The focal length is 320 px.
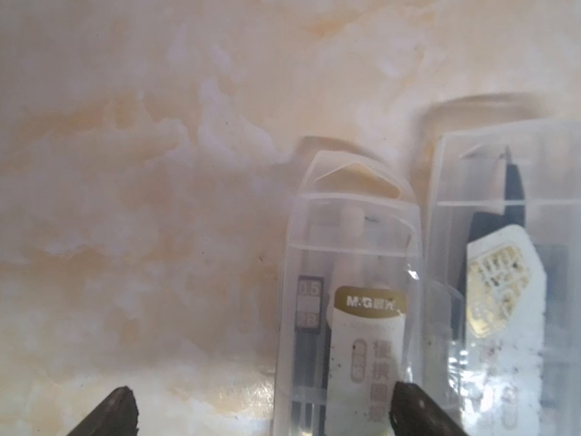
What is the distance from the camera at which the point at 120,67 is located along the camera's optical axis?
0.111 metres

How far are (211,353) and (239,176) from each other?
63 millimetres

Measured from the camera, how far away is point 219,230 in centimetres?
11.5

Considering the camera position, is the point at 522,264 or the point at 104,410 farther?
the point at 522,264

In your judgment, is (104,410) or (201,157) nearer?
(104,410)

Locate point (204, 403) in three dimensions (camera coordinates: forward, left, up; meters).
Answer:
(0.119, 0.034, -0.067)

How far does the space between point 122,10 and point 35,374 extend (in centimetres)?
13.5

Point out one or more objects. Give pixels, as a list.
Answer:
- end case (349, 230)

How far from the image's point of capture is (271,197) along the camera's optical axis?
11.5 centimetres

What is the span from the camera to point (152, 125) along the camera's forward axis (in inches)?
4.43

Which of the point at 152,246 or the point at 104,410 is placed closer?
the point at 104,410

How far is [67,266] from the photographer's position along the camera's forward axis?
0.377 ft

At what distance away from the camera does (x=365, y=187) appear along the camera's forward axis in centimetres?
11.4

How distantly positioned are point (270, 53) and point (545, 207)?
98 mm

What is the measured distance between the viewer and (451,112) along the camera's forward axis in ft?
0.380

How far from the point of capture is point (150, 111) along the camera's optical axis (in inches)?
4.42

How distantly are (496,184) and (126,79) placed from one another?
0.420 ft

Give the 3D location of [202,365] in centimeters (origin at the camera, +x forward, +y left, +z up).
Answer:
(11.8, 3.4, -5.3)
